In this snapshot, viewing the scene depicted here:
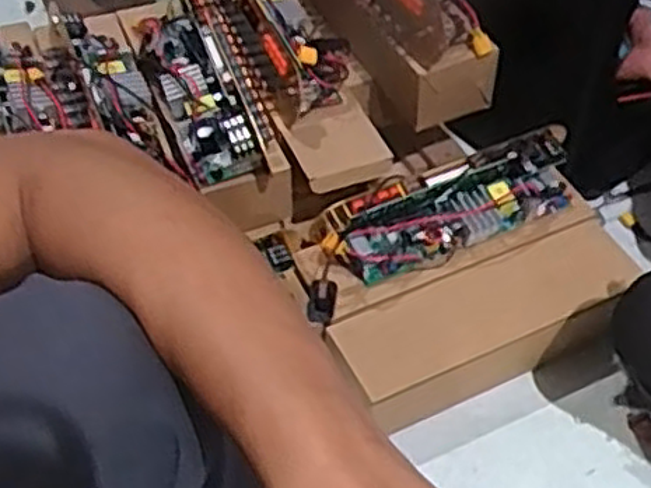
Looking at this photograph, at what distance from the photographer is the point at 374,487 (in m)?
0.230

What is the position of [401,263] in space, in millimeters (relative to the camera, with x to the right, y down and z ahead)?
(72, 19, 837)

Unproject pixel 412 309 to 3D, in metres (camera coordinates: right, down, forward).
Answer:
(0.081, 0.061, 0.819)

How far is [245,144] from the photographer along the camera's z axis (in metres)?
0.798

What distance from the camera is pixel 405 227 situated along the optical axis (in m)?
0.848

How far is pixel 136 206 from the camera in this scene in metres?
0.316

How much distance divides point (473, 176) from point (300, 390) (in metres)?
0.634

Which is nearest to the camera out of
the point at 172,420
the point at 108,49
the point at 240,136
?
the point at 172,420

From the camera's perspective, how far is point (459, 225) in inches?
33.18

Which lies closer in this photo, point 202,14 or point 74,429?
point 74,429

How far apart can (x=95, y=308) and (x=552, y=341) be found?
0.612 metres

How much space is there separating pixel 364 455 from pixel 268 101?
648 millimetres

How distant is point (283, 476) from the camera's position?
234 mm

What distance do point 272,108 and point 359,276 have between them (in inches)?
7.25

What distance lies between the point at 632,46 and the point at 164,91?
55.6 cm

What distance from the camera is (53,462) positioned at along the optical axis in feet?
0.870

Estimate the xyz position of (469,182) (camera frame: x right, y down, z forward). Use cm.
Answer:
(14.1, -6.0, 86.1)

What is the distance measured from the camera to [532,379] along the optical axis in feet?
2.815

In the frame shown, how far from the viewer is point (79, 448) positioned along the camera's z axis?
265mm

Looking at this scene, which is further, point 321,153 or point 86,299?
point 321,153

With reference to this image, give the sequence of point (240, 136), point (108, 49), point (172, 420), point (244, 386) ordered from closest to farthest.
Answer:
point (244, 386) → point (172, 420) → point (240, 136) → point (108, 49)

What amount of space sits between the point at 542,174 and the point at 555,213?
0.042m
